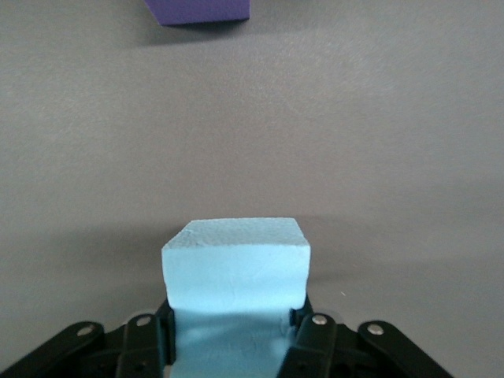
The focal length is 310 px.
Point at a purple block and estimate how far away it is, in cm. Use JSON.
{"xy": [198, 12], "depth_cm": 18.9}
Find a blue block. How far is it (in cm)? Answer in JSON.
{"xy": [235, 264], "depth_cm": 12.0}
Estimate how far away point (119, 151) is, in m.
0.214
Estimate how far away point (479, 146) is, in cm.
22.4
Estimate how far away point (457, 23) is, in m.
0.213
